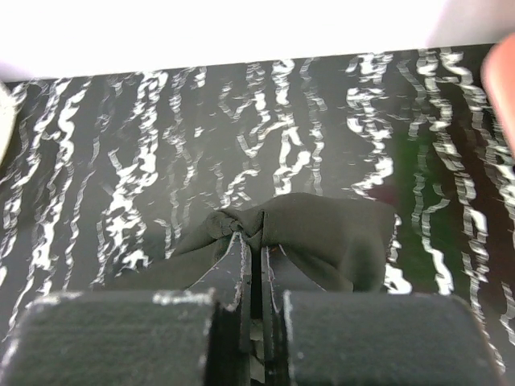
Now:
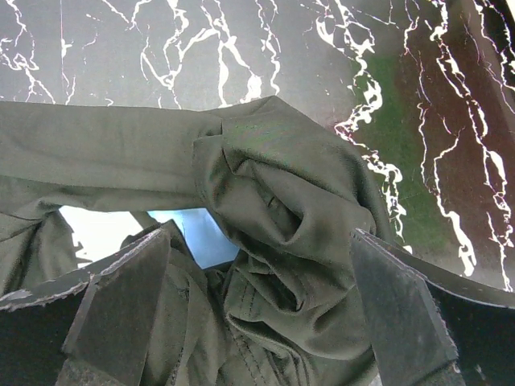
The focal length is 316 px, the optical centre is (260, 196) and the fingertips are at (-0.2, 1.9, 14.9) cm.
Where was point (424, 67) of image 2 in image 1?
[423, 148]
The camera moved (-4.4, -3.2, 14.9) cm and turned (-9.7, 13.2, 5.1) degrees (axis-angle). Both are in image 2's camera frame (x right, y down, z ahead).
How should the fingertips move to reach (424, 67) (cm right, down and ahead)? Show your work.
Same point in image 1: (423, 148)
Lens distortion: small
Corrected for the turn = (423, 148) rotated by (9.7, -13.2, -5.1) degrees = (337, 87)
Parallax in x = 337 - 424 = -87 px
Pixels from centre = 337 - 260 = 77 px
Depth = (focal length × move right - pixels from centre × move ahead) / parallax = (316 × (-4.4) - 77 × 14.9) / (-87) = (-1390.4 - 1147.3) / (-87) = -2537.7 / (-87) = 29.2 cm
Right of the camera ≈ 15.3 cm
Down from the camera ≈ -12.1 cm
From the fingertips = (right, down, depth) - fingertips = (15.3, -12.1, 29.2) - (-0.2, 1.9, 14.9) = (15.5, -14.0, 14.3) cm
If I closed now, would that point be between the fingertips? no
